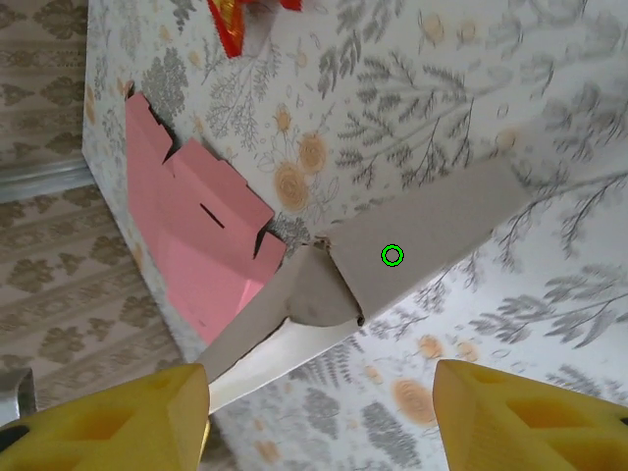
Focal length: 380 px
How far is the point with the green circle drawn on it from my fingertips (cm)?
4.4 centimeters.
